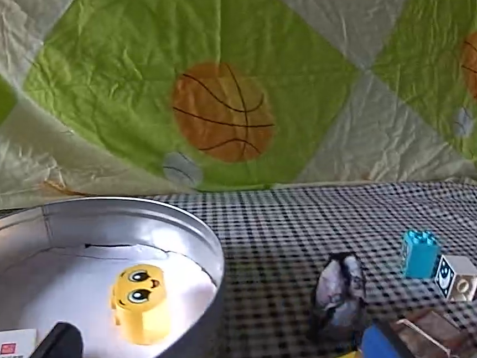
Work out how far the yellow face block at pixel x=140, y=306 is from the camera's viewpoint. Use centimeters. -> 22.2 centimeters
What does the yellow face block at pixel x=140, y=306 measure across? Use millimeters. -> 38 millimeters
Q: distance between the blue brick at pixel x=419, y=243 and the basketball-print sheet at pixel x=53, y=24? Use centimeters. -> 55.0 centimeters
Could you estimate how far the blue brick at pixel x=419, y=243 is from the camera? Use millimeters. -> 299 millimeters
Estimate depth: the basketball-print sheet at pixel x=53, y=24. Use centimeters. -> 38.3 centimeters
